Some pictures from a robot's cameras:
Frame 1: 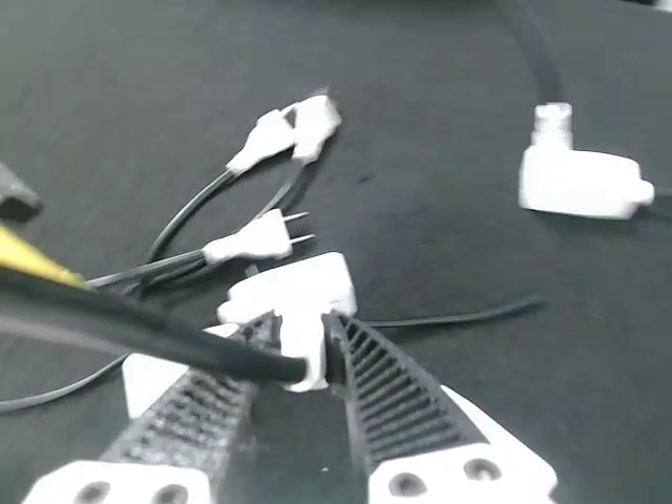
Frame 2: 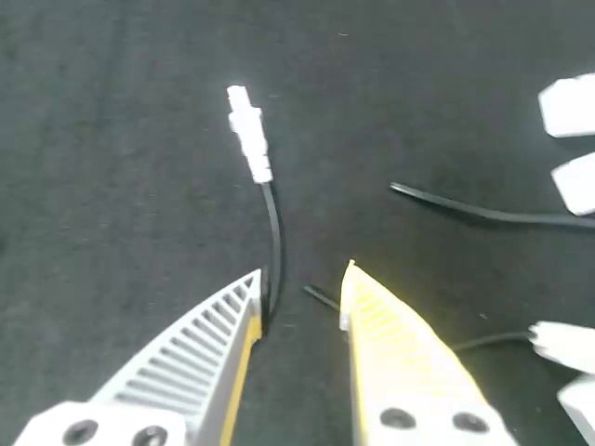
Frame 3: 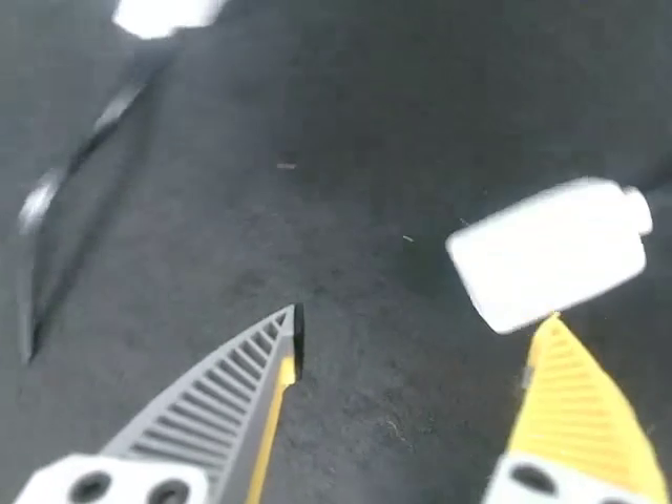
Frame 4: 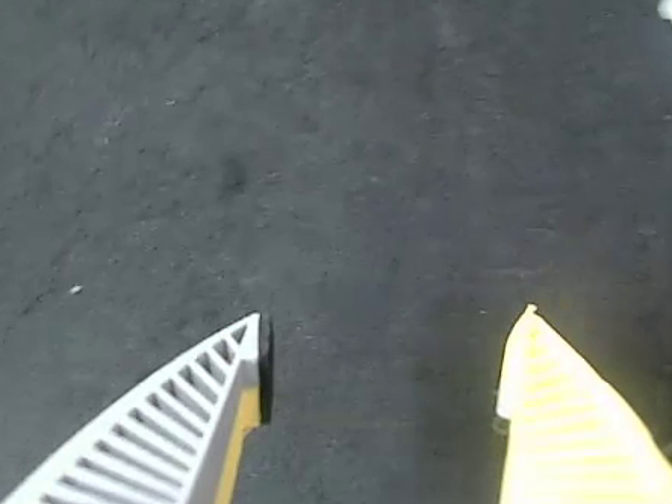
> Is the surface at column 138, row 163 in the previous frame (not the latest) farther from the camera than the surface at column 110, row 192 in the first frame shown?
no
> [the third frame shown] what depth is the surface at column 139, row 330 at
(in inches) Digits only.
6.9
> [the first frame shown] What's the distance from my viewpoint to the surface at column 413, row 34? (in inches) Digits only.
12.9
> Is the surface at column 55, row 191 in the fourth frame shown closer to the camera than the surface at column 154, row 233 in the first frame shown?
yes
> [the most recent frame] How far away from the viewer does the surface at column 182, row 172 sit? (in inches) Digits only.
7.9
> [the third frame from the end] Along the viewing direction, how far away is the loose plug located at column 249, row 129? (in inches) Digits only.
9.1
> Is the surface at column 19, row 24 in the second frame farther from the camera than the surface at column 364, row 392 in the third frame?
yes
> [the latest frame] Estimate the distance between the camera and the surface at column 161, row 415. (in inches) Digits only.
3.9
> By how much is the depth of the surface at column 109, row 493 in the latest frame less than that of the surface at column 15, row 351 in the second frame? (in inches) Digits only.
4.5
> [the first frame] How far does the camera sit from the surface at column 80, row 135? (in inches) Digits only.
11.6
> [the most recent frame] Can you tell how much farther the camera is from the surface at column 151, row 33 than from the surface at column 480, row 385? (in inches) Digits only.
1.6
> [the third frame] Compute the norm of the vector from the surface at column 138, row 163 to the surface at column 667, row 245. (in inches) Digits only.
6.9
